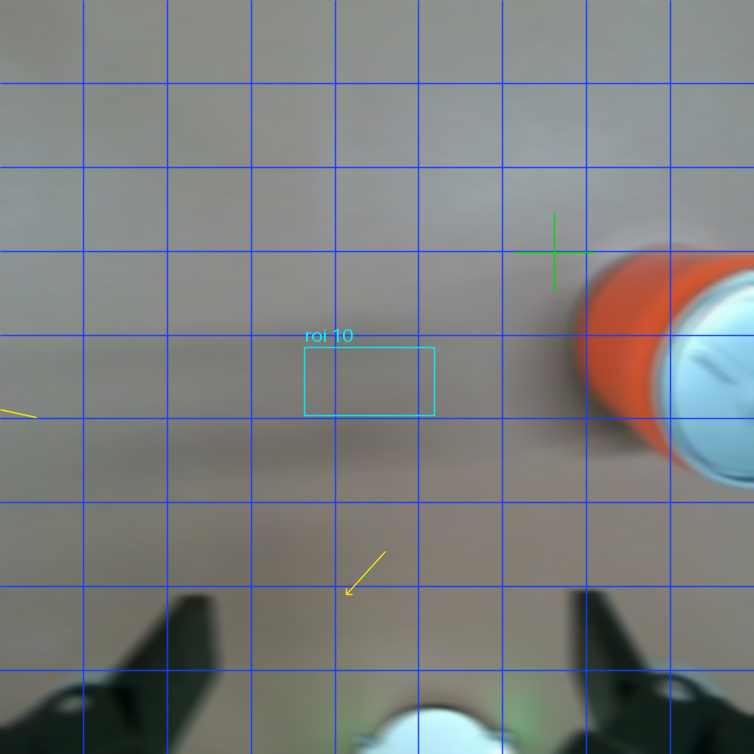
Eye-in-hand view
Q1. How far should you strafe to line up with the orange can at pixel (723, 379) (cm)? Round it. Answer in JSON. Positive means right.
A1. {"right_cm": 22}

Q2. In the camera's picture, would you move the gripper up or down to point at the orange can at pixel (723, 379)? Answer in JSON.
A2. {"answer": "up"}

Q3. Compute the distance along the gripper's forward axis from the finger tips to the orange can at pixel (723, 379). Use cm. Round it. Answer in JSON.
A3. {"answer_cm": 27}

